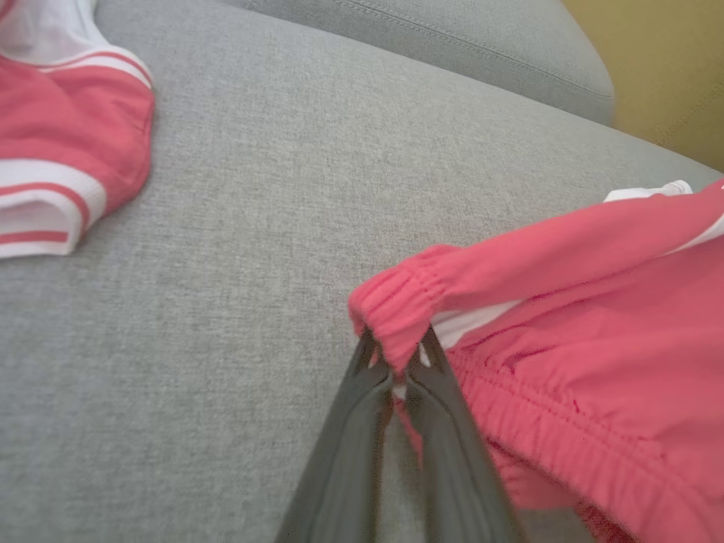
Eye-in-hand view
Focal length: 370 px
Q1. From where the camera is, is the spot at (215, 198) the more distant one compared to the spot at (214, 426)? Yes or no?
A1. yes

Q2. Which has the larger distance to the camera, the spot at (664, 366) or the spot at (531, 124)?
A2. the spot at (531, 124)

Q3. Need to know how much deeper the spot at (368, 208) is than the spot at (63, 318).
A3. 5.4 cm

Q4. i need the depth for the spot at (440, 292)
A4. 9.7 cm

Q5. Calculate the distance from the spot at (63, 318) to the spot at (368, 208).
A5. 10.9 cm

